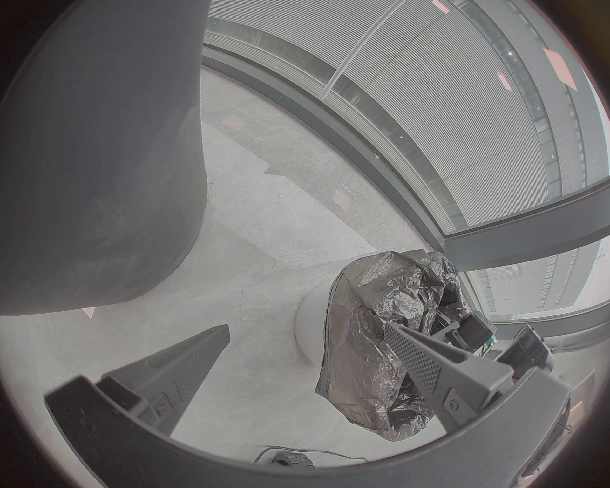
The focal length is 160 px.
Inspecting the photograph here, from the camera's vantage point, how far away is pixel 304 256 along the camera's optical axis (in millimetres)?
357

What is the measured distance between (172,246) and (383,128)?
60.6 centimetres

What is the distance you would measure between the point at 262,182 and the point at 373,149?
0.407m

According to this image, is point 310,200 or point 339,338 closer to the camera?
point 339,338

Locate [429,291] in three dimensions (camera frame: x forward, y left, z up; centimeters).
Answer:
(12.3, -11.0, -4.1)

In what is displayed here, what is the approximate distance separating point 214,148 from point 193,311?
34.1 centimetres

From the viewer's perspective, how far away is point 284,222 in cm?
35.2

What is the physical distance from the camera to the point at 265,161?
0.364 meters

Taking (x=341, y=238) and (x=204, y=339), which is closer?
(x=204, y=339)

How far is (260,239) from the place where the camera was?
1.057 feet

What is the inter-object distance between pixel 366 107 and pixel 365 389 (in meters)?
0.619

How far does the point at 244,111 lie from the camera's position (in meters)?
0.368

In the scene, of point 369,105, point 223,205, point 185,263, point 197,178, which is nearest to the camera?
point 197,178

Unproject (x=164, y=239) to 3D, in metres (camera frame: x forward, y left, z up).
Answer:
(0.130, 0.135, 0.006)

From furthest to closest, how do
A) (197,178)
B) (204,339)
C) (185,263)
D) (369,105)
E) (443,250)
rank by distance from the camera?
(443,250)
(369,105)
(185,263)
(197,178)
(204,339)

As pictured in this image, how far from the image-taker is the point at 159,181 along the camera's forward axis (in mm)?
81

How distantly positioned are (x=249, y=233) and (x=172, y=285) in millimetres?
171

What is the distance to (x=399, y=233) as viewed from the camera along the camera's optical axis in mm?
538

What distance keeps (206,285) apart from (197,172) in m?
0.198

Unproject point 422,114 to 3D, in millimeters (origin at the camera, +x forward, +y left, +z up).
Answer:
(327, -331, 369)

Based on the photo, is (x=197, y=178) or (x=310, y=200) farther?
(x=310, y=200)

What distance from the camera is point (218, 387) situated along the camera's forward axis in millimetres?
224

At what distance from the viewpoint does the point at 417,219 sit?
1.830 feet
